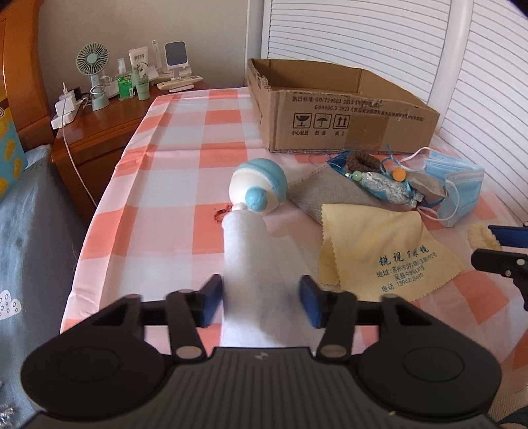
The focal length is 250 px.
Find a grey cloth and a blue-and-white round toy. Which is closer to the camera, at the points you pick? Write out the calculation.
Grey cloth: at (59, 230), depth ≈ 39.6 cm
Blue-and-white round toy: at (259, 183), depth ≈ 18.3 cm
Comparison: 18.3 < 39.6
Answer: blue-and-white round toy
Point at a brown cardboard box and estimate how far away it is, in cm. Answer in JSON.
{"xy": [312, 106], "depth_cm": 24.0}
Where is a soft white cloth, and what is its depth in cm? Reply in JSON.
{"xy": [264, 268], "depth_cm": 13.6}
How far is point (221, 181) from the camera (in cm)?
24.5
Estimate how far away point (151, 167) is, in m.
0.253
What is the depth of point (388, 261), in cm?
17.3
